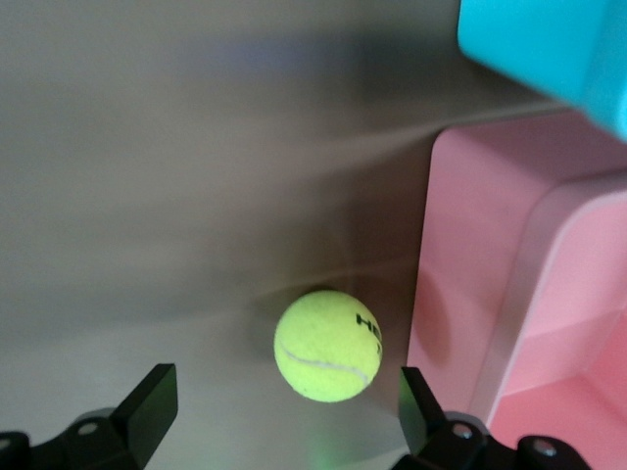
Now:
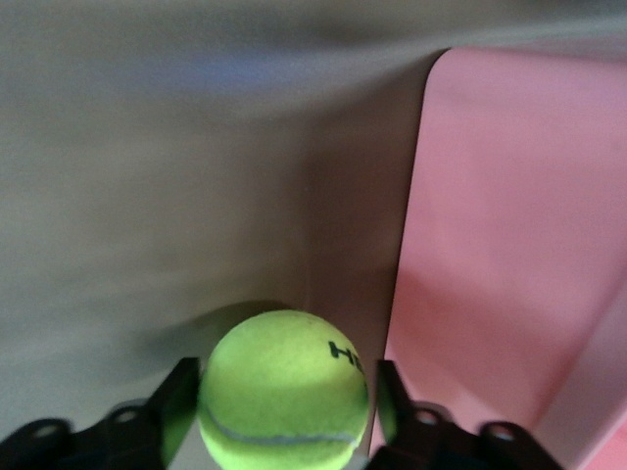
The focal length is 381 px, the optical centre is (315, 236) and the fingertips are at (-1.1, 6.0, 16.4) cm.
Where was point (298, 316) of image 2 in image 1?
[341, 296]
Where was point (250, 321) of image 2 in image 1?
[310, 295]
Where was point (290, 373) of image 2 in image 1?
[329, 328]
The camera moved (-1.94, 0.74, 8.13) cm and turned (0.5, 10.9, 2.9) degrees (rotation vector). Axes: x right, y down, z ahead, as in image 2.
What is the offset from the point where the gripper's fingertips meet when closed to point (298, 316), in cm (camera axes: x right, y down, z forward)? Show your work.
Same point in image 1: (341, 296)
Lens distortion: small
With the camera's turn undone = (341, 296) rotated by (-0.5, -10.9, -2.9) degrees = (271, 300)
Parallax in x = 271 − 298 = -27 px
Pixels from centre = 271 − 315 = -44 px
Depth = (focal length × move right − pixels from centre × move ahead) / parallax = (381 × (-1.94) − (-44) × 8.13) / (-27) = (-739.14 − (-357.72)) / (-27) = -381.42 / (-27) = 14.1 cm
Right of the camera = (x − centre x) × depth / focal length = (298 − 315) × 14.1 / 381 = -0.6 cm
Down from the camera = (y − centre y) × depth / focal length = (316 − 236) × 14.1 / 381 = 3.0 cm
From the fingertips = (right, down, depth) − fingertips = (-0.6, 3.0, 14.1) − (-1.1, 6.0, 16.4) = (0.5, -3.0, -2.3) cm
Between the fingers? no
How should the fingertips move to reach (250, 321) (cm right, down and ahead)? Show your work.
Same point in image 1: (310, 295)
Lens distortion: small, but the shift is too small to rely on once the turn is undone
Estimated depth ≈ 14.5 cm
Right of the camera = (x − centre x) × depth / focal length = (250 − 315) × 14.5 / 381 = -2.5 cm
Down from the camera = (y − centre y) × depth / focal length = (321 − 236) × 14.5 / 381 = 3.2 cm
From the fingertips = (right, down, depth) − fingertips = (-2.5, 3.2, 14.5) − (-1.1, 6.0, 16.4) = (-1.4, -2.8, -1.9) cm
Between the fingers? no
